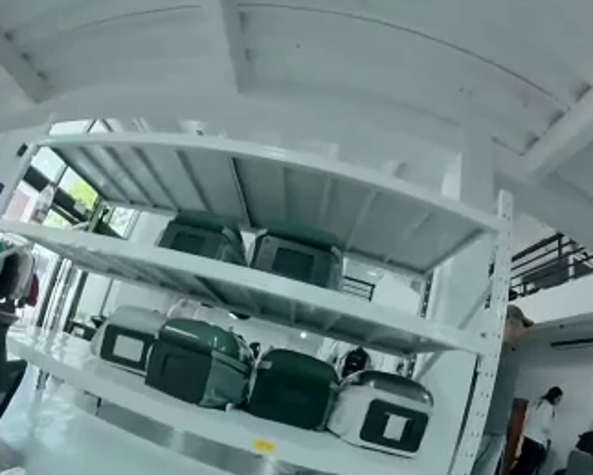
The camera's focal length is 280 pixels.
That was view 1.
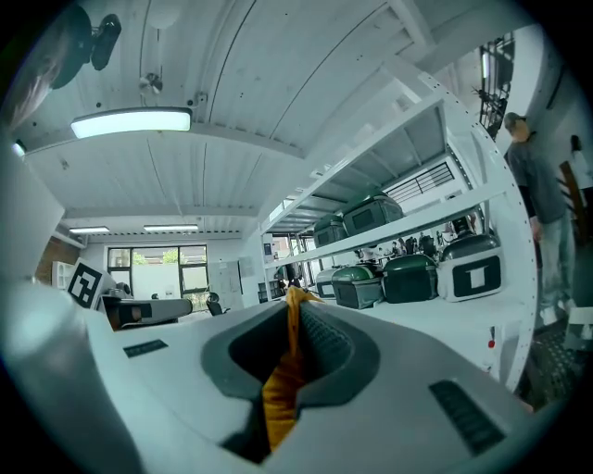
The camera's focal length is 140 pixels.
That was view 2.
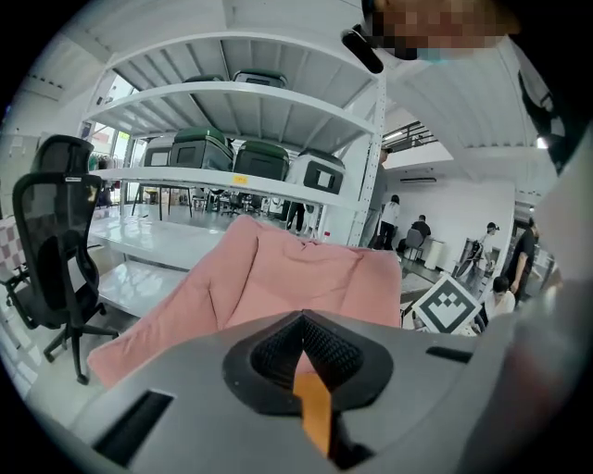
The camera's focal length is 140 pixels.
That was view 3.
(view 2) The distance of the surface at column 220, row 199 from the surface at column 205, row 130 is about 1.66 m.
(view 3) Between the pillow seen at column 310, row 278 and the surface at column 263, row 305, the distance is 0.19 m.
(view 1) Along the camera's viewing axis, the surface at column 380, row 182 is 0.89 m out.
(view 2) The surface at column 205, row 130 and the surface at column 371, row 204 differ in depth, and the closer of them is the surface at column 371, row 204.
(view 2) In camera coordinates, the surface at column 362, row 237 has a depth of 0.63 m.
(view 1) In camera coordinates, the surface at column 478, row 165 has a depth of 1.50 m.
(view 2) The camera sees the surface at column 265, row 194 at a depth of 2.77 m.
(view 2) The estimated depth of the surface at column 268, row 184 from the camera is 2.44 m.
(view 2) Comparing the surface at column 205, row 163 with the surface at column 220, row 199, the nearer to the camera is the surface at column 205, row 163.
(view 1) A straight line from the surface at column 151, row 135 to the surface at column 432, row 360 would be 1.39 m long.
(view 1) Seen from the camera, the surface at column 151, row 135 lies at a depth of 0.98 m.
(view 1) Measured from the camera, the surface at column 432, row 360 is 0.98 m away.
